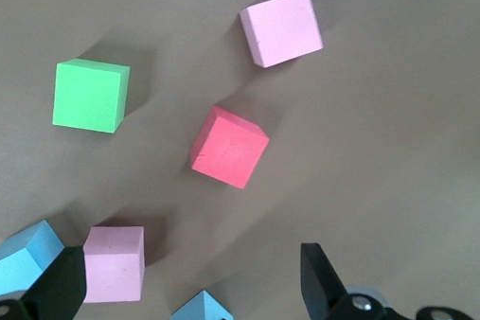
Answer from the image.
If the frame were rotated by one half-turn, where would the pink block @ column 281, row 26 sit relative to the pink foam cube @ column 115, row 260, left or right?
Answer:
Left.
From this camera angle, which side of the pink block @ column 281, row 26 should you search to find the green block @ column 89, row 87: right or left?
Answer:
Left.
Moving sideways, through which edge could the pink foam cube @ column 115, row 260 leave the frame after the shorter trip: left or right?
Answer:
Left.
Plotting raw top-origin pixel (x, y) centers on a standard y-up chart, which point sits nearer the chart's bottom, the pink foam cube @ column 115, row 260 or the pink block @ column 281, row 26?
Answer:
The pink block.
